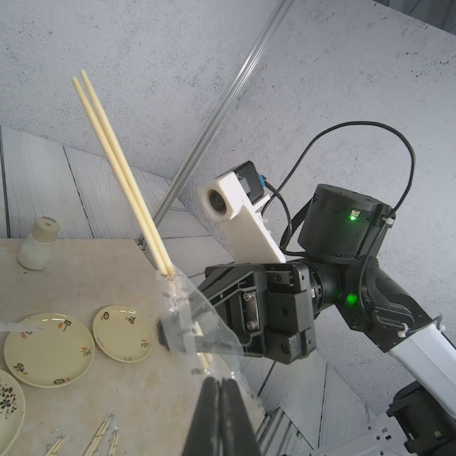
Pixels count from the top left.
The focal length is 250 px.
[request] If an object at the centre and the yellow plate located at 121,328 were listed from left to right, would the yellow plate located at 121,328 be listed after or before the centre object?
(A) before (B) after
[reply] A
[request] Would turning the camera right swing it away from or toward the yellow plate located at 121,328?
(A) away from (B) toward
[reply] A
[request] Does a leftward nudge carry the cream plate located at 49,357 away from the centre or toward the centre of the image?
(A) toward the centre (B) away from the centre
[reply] B
